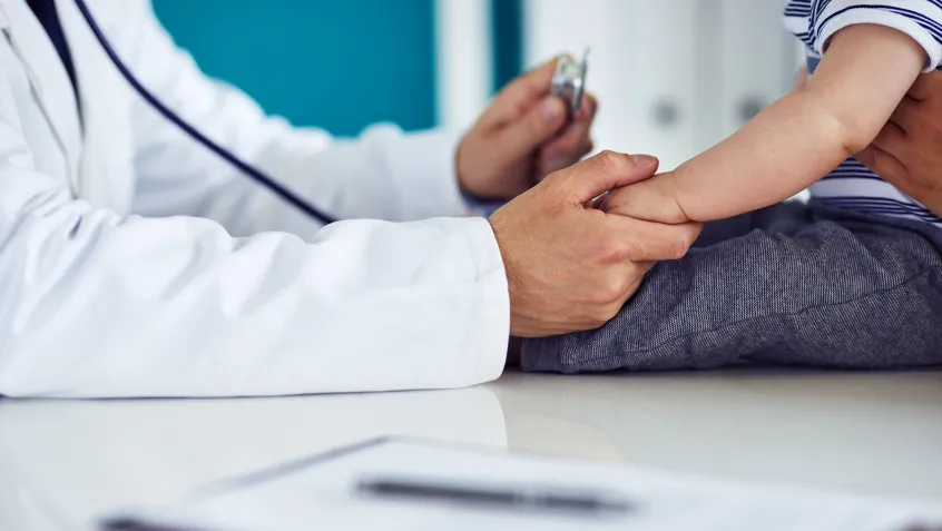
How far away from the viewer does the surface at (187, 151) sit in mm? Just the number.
1592

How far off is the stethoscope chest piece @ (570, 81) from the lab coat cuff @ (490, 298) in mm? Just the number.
423

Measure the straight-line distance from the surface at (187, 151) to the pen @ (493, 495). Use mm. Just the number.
995

